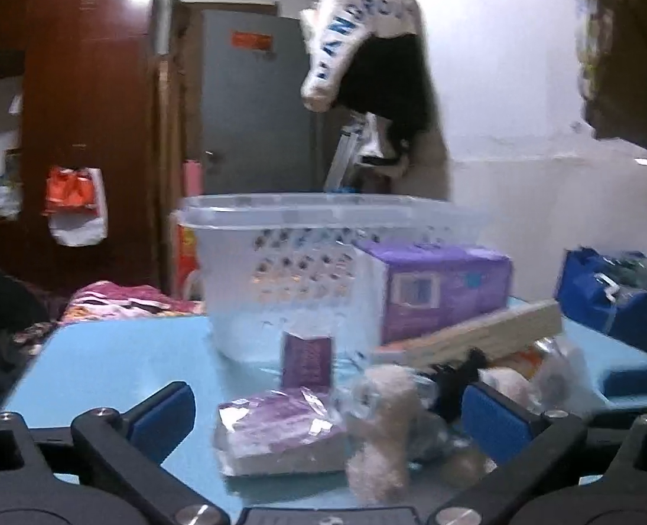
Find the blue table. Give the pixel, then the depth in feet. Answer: <103, 370>, 1.1 feet
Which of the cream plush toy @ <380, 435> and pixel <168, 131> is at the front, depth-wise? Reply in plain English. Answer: The cream plush toy @ <380, 435> is nearer the lens.
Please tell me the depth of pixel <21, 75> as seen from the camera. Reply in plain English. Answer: Depth: 7.4 feet.
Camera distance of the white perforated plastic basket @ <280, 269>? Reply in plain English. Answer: I'd estimate 1.1 feet.
